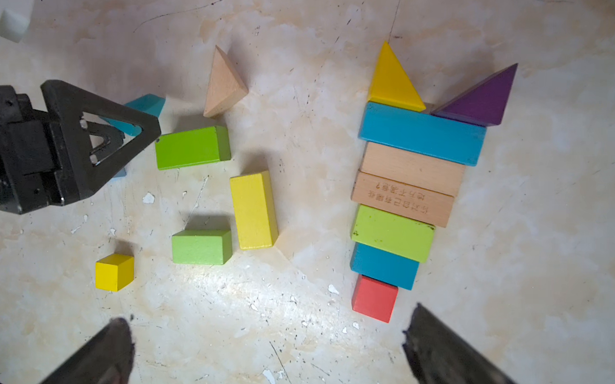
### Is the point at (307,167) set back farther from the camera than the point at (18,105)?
yep

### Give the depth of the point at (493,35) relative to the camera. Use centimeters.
approx. 24.3 centimeters

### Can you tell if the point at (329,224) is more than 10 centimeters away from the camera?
yep

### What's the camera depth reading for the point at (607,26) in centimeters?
approx. 23.9 centimeters

